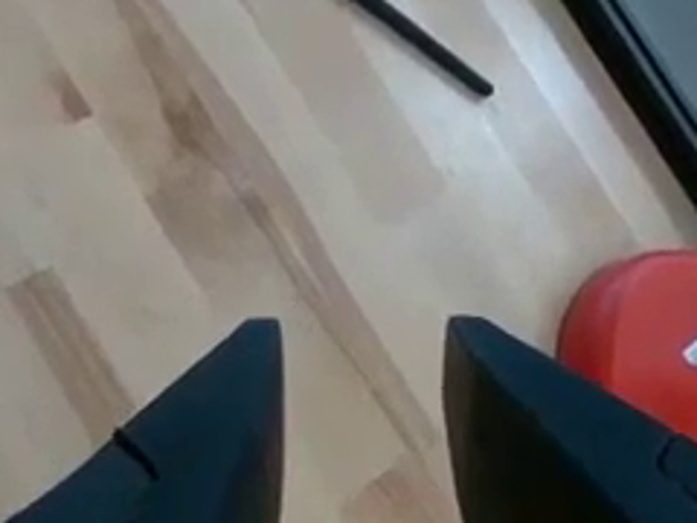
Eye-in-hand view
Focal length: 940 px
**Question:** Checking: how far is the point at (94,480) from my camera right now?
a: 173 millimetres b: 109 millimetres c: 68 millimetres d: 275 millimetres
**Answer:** c

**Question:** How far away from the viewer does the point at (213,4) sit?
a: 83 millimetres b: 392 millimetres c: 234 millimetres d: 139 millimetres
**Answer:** b

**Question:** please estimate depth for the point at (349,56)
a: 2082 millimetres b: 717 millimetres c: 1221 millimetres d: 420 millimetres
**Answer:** d

